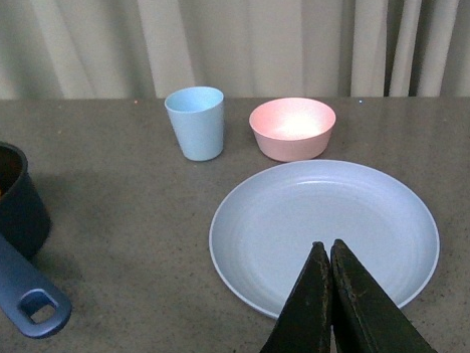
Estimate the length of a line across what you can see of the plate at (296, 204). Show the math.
Actual span ~ 22.3 cm
Edges: (209, 245), (436, 227)
Span in pixels = sqrt((436 - 209)**2 + (245 - 227)**2) = 228 px
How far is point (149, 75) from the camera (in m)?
0.73
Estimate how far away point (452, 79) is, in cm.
71.3
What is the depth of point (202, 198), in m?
0.49
